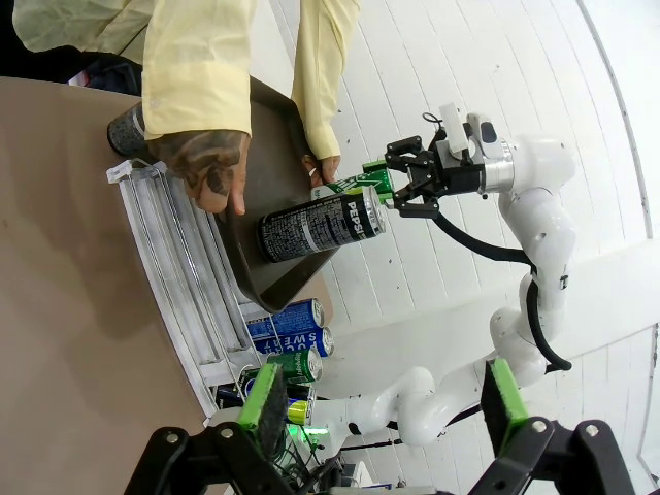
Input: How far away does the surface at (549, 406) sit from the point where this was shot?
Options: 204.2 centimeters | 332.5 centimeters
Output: 204.2 centimeters
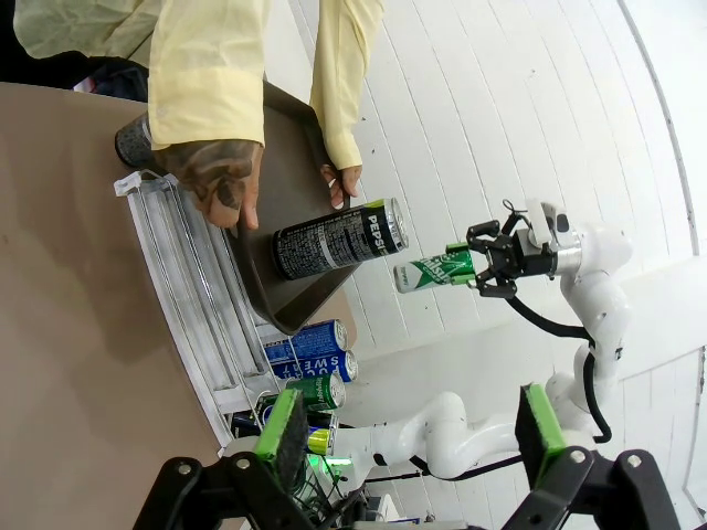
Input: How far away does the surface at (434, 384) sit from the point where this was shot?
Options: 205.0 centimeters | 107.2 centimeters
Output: 205.0 centimeters
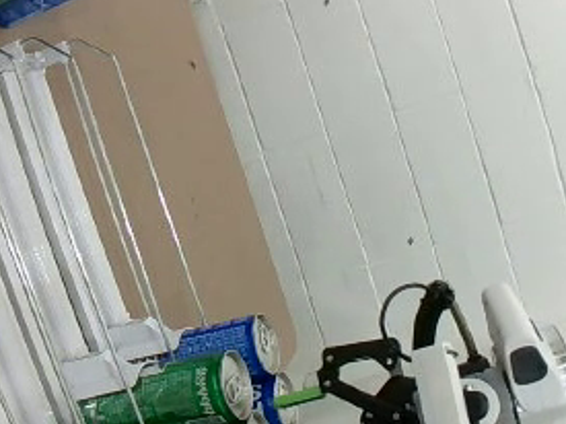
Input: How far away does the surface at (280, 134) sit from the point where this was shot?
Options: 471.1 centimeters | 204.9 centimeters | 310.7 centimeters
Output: 204.9 centimeters
